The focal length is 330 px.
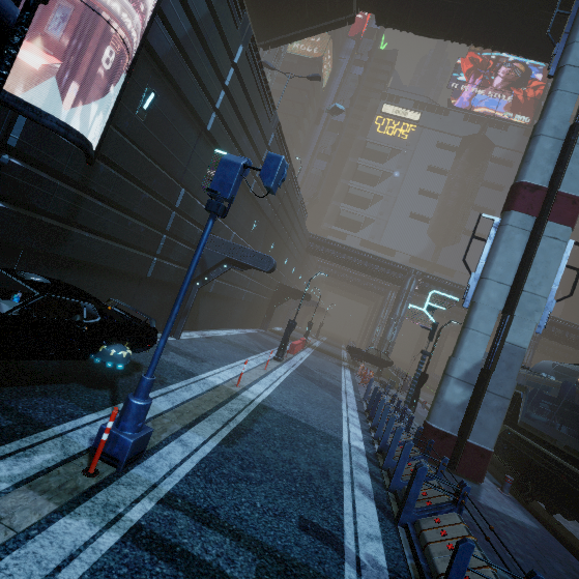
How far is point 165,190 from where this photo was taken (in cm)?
1147

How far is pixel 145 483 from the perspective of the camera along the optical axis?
16.3 ft

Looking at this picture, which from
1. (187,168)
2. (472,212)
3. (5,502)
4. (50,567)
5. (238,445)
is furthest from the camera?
(472,212)

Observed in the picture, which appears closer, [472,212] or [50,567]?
[50,567]

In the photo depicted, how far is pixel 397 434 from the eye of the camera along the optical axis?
896 centimetres

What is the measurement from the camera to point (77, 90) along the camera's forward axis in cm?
761

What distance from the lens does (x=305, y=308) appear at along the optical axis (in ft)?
202

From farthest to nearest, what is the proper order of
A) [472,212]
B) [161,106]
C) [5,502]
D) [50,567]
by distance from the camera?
[472,212] > [161,106] > [5,502] > [50,567]

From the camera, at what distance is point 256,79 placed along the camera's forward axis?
15.6 meters

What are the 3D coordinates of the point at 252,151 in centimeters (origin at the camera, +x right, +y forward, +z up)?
(-190, 1685, 697)

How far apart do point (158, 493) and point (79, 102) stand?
27.0ft

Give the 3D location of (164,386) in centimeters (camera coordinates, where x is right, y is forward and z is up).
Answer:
(-338, 889, -263)

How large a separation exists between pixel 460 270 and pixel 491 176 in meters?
22.9

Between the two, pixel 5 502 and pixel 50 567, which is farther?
pixel 5 502

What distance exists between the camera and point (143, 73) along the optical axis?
9.16m

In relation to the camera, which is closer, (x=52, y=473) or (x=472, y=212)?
(x=52, y=473)

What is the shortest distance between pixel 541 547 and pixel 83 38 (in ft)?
52.2

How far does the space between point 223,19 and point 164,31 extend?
316 cm

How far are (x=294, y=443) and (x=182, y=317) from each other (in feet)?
28.0

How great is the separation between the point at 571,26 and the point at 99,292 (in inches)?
749

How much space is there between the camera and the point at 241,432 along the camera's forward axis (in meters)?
7.96

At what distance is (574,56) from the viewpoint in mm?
11755

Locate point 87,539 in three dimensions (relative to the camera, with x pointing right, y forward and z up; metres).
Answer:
(-2.28, 3.71, -2.82)
